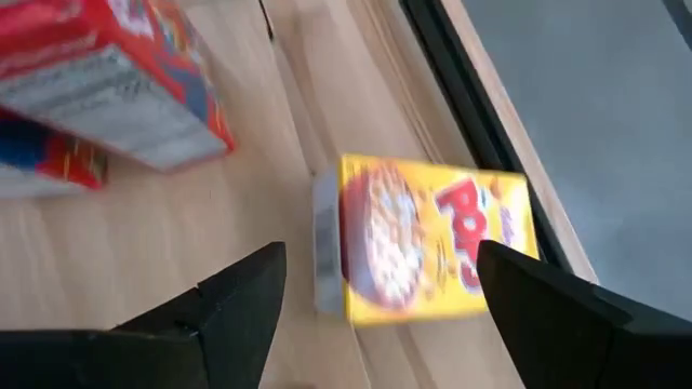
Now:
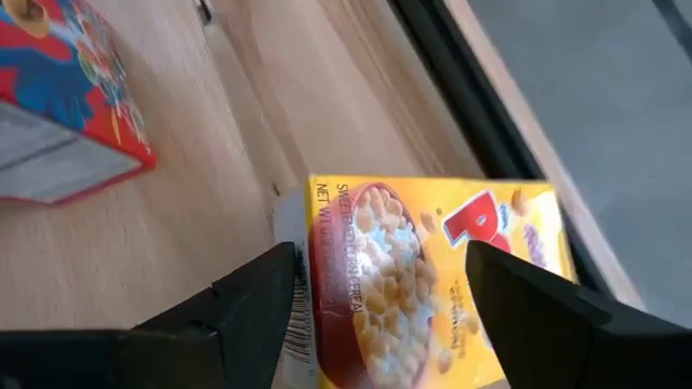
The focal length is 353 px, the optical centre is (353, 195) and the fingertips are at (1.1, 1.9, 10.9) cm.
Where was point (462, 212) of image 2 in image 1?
[449, 191]
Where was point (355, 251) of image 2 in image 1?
[370, 209]
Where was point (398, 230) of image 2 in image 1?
[401, 198]
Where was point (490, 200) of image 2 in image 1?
[472, 184]
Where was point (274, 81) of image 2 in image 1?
[317, 90]
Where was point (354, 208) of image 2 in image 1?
[371, 181]
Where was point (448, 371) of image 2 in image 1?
[432, 300]
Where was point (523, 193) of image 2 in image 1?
[500, 182]
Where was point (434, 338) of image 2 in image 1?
[422, 274]
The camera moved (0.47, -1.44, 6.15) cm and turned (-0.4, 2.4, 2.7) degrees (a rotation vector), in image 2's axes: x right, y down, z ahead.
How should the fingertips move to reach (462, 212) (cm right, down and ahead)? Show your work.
Same point in image 1: (449, 191)
Lens distortion: small
Without the rotation = (449, 191) rotated by (0.4, -2.4, -2.7) degrees = (433, 184)
Shift in x = 433 − 462 = -29 px
Pixels from centre = 433 − 353 = 80 px
Depth = (focal length × move right − pixels from centre × move ahead) / shift = (353 × 0.47 − 80 × 6.15) / (-29) = (165.91 − 492) / (-29) = -326.09 / (-29) = 11.2 cm
Right of the camera = (x − centre x) × depth / focal length = (462 − 353) × 11.2 / 353 = 3.5 cm
Down from the camera = (y − centre y) × depth / focal length = (212 − 195) × 11.2 / 353 = 0.5 cm
Offset = (right, down, depth) − fingertips = (3.5, 0.5, 11.2) − (1.1, 1.9, 10.9) = (2.4, -1.4, 0.3) cm
Between the fingers? maybe
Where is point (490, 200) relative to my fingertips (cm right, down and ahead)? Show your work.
Same point in image 1: (472, 184)
Lens distortion: small
Without the rotation = (472, 184) rotated by (0.4, -2.4, -2.7) degrees = (455, 177)
Shift in x = 455 − 490 = -35 px
Pixels from centre = 455 − 353 = 102 px
Depth = (focal length × move right − pixels from centre × move ahead) / shift = (353 × 0.47 − 102 × 6.15) / (-35) = (165.91 − 627.3) / (-35) = -461.39 / (-35) = 13.2 cm
Right of the camera = (x − centre x) × depth / focal length = (490 − 353) × 13.2 / 353 = 5.1 cm
Down from the camera = (y − centre y) × depth / focal length = (200 − 195) × 13.2 / 353 = 0.2 cm
Offset = (right, down, depth) − fingertips = (5.1, 0.2, 13.2) − (1.1, 1.9, 10.9) = (4.0, -1.7, 2.3) cm
Between the fingers? no
